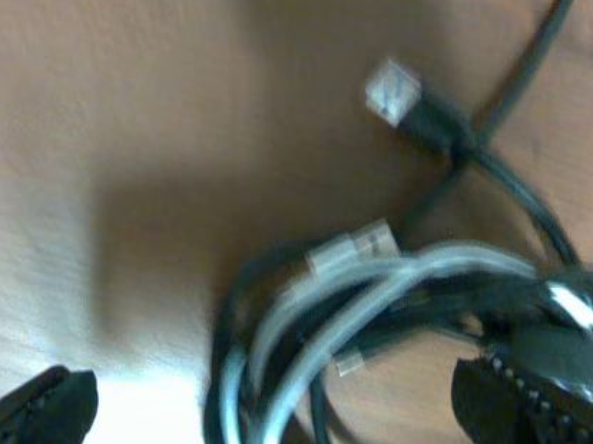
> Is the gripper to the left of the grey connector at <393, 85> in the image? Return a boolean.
true
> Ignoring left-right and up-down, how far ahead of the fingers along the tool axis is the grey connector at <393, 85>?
83 millimeters
